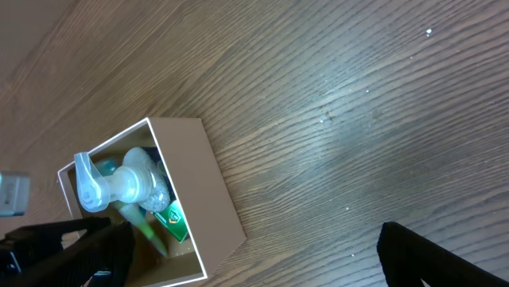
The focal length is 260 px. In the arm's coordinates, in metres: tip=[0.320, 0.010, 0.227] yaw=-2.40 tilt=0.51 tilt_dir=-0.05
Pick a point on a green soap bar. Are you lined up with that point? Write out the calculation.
Green soap bar: at (170, 216)
Going straight down, the gripper lands at: (324, 158)
Gap right in the picture ≈ -0.213 m
Gap up in the picture ≈ -0.093 m
Picture right, in the arm's axes = (cos(yaw), sin(yaw)) = (cos(-2.40), sin(-2.40)) = (-0.737, -0.675)
Picture up, in the arm's axes = (-sin(yaw), cos(yaw)) = (0.675, -0.737)
Move = gap right × picture right + gap up × picture up = -0.213 × (-0.737, -0.675) + (-0.093) × (0.675, -0.737) = (0.094, 0.212) m
Target = tip + move = (0.320, 0.010) + (0.094, 0.212) = (0.414, 0.222) m
Length of the move = √(0.094² + 0.212²) = 0.232 m
Lined up (within 0.02 m)? 0.232 ≥ 0.02, so no
